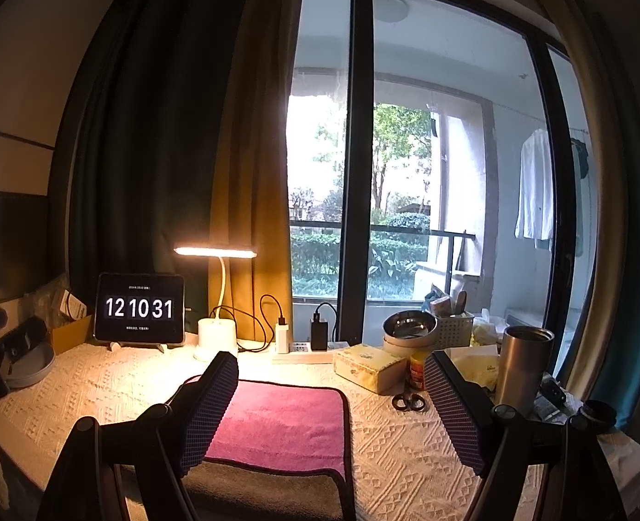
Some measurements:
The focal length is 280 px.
Would you say the tissue box @ (372, 366) lies more than 8 inches from where the camera is?

yes

What depth would a depth sensor at the camera report for the steel cup @ (522, 371), in inches? No need to be exact.

approximately 12 inches

What depth does the camera see point (275, 256) at, in inches? No need to be exact.

approximately 26 inches

Find the depth of point (128, 319). Measure in inches. No need to be exact.

approximately 23 inches

Please tell me the depth of point (112, 155) as seen from the camera. Measure in inches. No need to be exact.

approximately 24 inches

Can you tell how far point (244, 331) is from the camera, in inches? No need to be exact.

approximately 27 inches

Estimate the camera's range to point (410, 506). Measure in inches. No need to be exact.

approximately 8 inches

What depth does the camera see point (357, 212) at, in inches? No need to be exact.

approximately 30 inches

